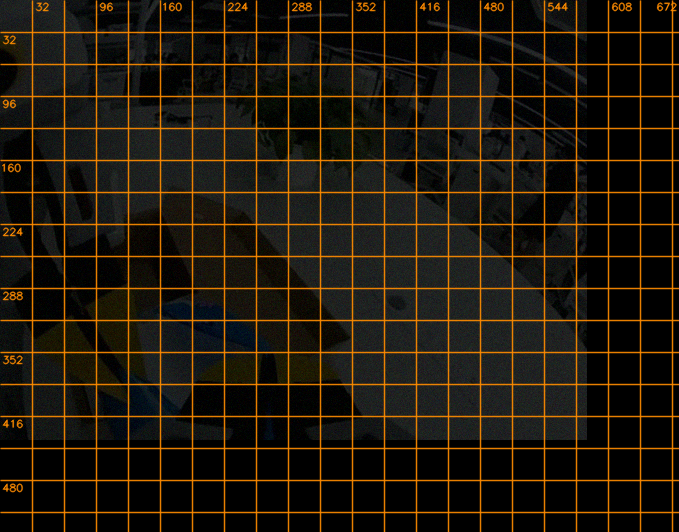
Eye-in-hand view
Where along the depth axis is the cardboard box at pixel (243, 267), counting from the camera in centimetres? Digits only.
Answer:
40.0
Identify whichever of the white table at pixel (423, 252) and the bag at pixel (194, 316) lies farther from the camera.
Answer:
white table
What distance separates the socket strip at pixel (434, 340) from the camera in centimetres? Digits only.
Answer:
39.0
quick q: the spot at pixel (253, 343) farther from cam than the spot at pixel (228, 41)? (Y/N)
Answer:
N
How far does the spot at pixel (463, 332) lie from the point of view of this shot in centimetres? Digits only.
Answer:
41.3
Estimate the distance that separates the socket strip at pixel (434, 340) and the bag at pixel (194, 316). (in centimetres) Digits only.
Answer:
42.5
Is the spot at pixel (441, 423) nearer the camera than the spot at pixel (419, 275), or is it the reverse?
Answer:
spot at pixel (441, 423)
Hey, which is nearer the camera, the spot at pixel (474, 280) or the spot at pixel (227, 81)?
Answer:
spot at pixel (474, 280)
